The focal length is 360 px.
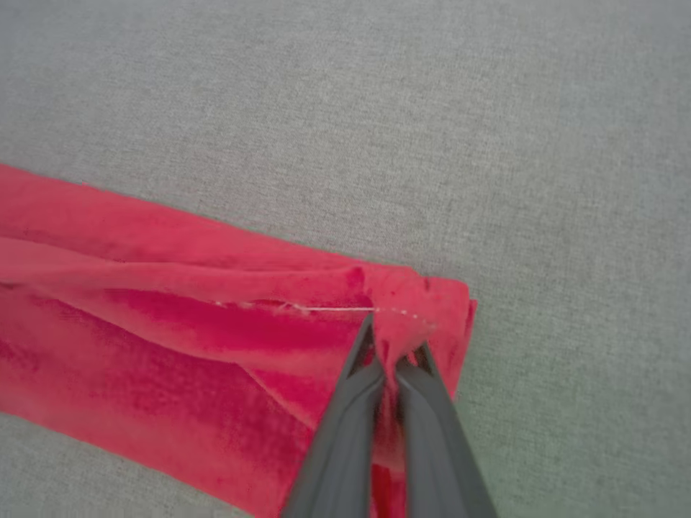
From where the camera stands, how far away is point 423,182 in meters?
0.185

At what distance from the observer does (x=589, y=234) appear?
6.44 inches

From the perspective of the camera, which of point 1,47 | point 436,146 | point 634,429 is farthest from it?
point 1,47

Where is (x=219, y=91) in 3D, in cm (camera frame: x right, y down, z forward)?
(-7.8, -10.5, 22.9)

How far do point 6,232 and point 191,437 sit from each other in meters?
0.156

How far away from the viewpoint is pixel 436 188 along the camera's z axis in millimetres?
183

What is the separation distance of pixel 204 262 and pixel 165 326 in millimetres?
33

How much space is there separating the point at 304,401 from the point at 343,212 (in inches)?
3.61

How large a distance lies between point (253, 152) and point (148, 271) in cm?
8.4

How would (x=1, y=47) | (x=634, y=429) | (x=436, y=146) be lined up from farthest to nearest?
(x=1, y=47), (x=436, y=146), (x=634, y=429)

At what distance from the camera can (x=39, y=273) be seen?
17.9 centimetres

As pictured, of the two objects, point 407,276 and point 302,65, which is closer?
point 407,276

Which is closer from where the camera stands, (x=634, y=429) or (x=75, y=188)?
(x=634, y=429)

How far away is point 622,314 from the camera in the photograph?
0.485ft

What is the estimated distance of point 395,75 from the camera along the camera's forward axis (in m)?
0.214

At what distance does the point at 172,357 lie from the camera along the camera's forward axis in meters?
0.172

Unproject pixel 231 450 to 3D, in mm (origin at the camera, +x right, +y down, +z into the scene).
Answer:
(-48, 81, 155)

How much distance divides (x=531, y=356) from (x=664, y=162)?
0.433 ft

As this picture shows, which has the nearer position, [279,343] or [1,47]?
[279,343]

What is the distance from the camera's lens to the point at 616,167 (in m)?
0.174

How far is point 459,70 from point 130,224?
205mm

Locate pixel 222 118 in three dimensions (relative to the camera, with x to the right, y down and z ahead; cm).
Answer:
(-7.3, -8.5, 22.0)

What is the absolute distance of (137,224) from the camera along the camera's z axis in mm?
192
